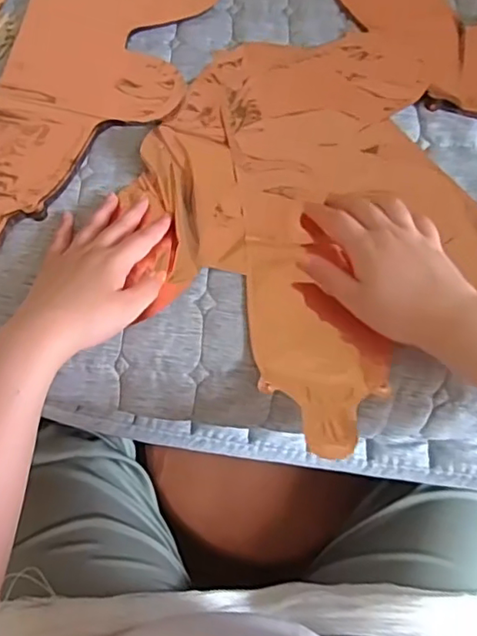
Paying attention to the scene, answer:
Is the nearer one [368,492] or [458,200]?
[458,200]

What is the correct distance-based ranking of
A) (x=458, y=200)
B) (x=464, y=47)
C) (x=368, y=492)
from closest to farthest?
(x=458, y=200), (x=464, y=47), (x=368, y=492)

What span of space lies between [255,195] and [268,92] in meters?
0.14

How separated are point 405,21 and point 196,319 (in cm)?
42.8

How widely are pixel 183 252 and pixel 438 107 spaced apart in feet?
1.00

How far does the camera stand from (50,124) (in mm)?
548

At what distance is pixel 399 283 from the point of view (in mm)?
438

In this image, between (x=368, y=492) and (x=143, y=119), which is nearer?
(x=143, y=119)

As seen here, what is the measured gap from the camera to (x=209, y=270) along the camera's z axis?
1.615 feet

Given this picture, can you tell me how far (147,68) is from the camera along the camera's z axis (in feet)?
1.92

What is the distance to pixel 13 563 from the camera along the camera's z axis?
568 mm

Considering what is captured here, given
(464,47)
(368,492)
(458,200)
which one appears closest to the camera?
(458,200)

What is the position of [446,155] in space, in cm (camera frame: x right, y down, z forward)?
(19.7, -16.0, 55.9)

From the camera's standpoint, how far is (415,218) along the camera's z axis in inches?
19.03

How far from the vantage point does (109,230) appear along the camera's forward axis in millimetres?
484

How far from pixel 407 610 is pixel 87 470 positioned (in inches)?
13.41

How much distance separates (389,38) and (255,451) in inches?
18.52

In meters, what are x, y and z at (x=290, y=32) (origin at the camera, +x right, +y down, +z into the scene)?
(0.057, -0.326, 0.622)

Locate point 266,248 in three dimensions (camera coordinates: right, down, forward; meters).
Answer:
(0.022, -0.064, 0.500)

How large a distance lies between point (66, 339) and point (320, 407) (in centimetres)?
19.9

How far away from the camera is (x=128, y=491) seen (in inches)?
26.02

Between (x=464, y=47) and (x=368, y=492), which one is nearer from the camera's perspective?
(x=464, y=47)

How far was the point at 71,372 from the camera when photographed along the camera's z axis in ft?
1.53
